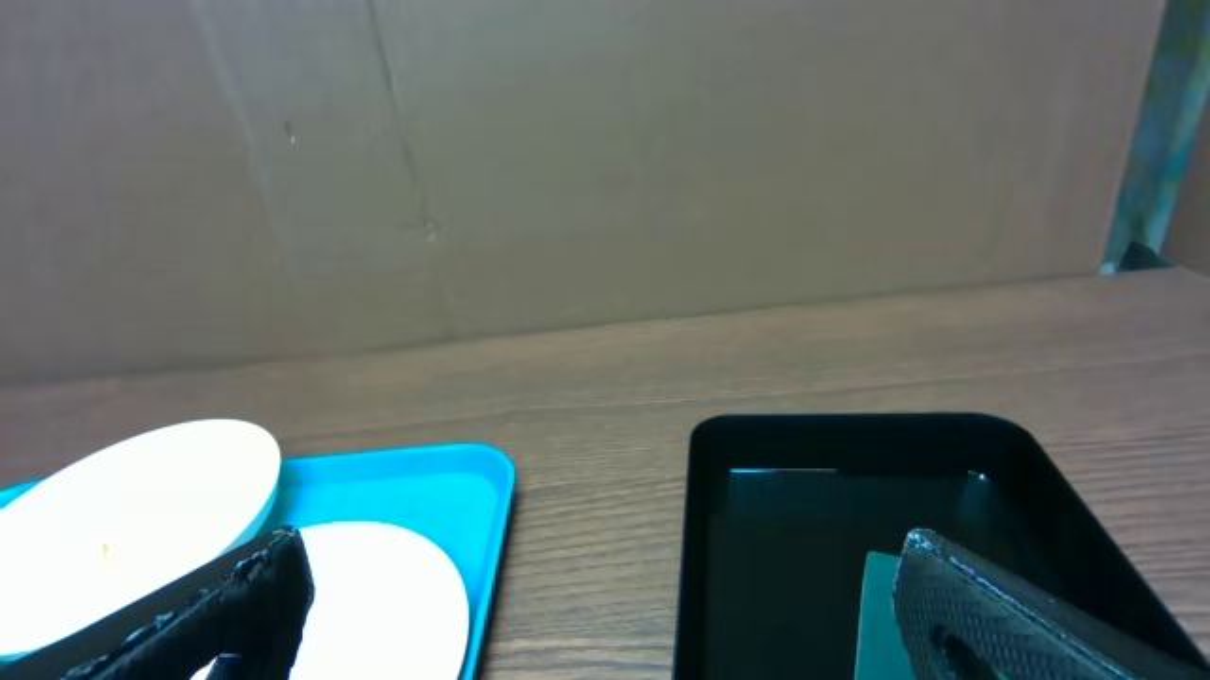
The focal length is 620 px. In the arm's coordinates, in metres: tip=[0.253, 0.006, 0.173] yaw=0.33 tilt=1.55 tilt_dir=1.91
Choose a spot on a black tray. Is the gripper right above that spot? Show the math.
Black tray: pixel (813, 492)
Going straight down, the gripper lands: below the image
Gap right in the image: about 0.105 m
Gap up in the image: about 0.224 m
Image right, in the arm's axes = (cos(yaw), sin(yaw)) = (cos(0.33), sin(0.33)) = (0.946, 0.324)
Image up, in the arm's axes = (-sin(yaw), cos(yaw)) = (-0.324, 0.946)
Move = gap right * image right + gap up * image up = 0.105 * (0.946, 0.324) + 0.224 * (-0.324, 0.946) = (0.027, 0.246) m
Target = tip + move = (0.253, 0.006) + (0.027, 0.246) = (0.280, 0.252) m
Distance to move = sqrt(0.027^2 + 0.246^2) = 0.247 m
Lined up (within 0.02 m)? 0.247 >= 0.02, so no
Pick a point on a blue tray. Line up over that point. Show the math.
Blue tray: pixel (435, 490)
Going straight down, the gripper lands: below the image
Gap right in the image: about -0.138 m
Gap up in the image: about 0.258 m
Image right, in the arm's axes = (cos(yaw), sin(yaw)) = (cos(0.33), sin(0.33)) = (0.946, 0.324)
Image up, in the arm's axes = (-sin(yaw), cos(yaw)) = (-0.324, 0.946)
Move = gap right * image right + gap up * image up = -0.138 * (0.946, 0.324) + 0.258 * (-0.324, 0.946) = (-0.214, 0.199) m
Target = tip + move = (0.253, 0.006) + (-0.214, 0.199) = (0.039, 0.205) m
Distance to move = sqrt((-0.214)^2 + 0.199^2) = 0.292 m
Already lined up (within 0.02 m)? 0.292 >= 0.02, so no
